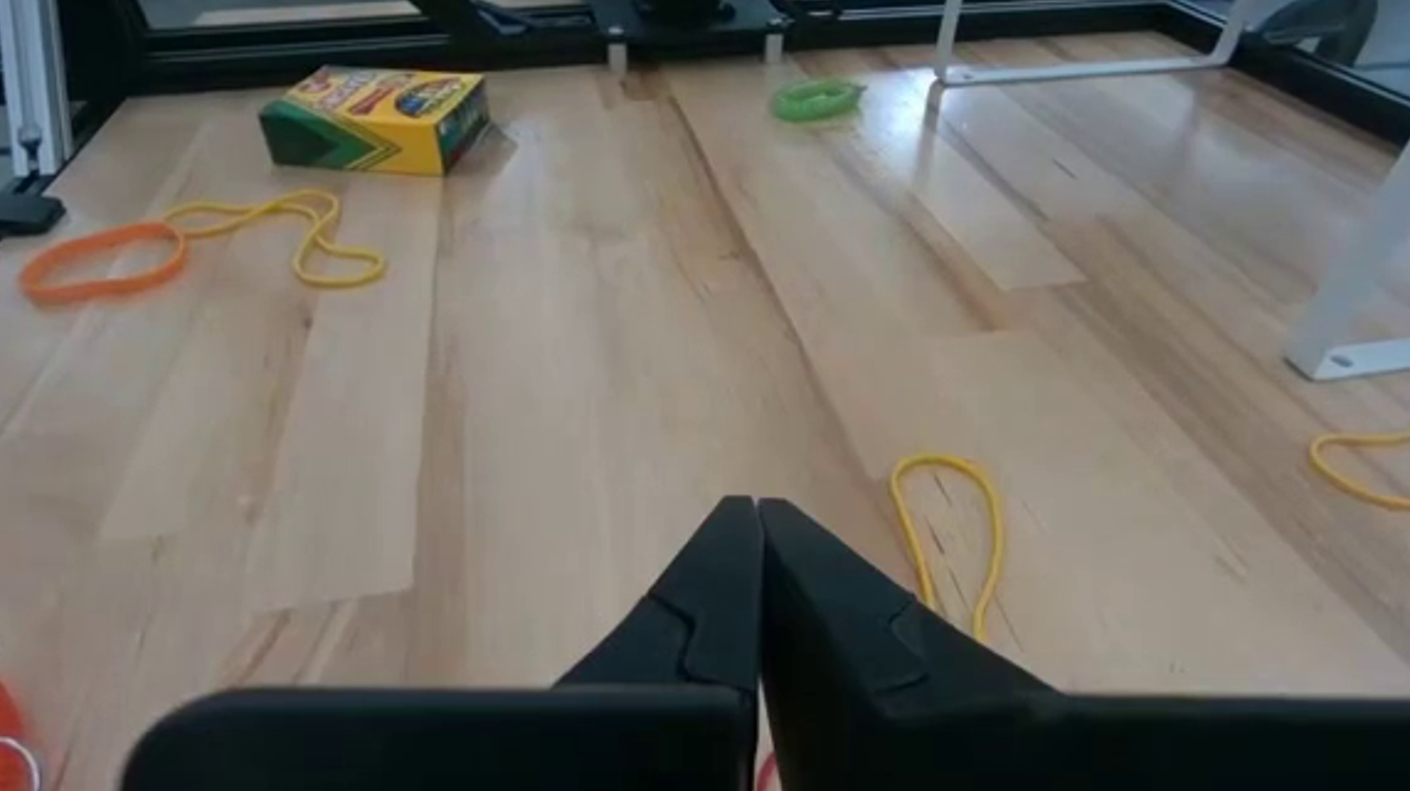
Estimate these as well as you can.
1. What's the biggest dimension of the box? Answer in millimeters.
111 millimeters
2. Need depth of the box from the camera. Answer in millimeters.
400 millimeters
